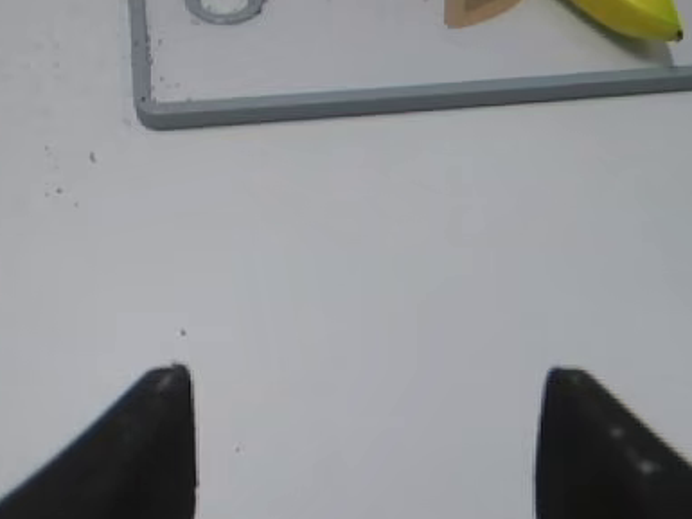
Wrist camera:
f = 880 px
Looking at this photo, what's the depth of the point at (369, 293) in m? Roughly 0.374 m.
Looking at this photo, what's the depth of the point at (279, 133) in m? Roughly 0.416 m.
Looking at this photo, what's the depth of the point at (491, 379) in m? Roughly 0.356 m.
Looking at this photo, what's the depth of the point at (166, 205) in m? Roughly 0.392 m.
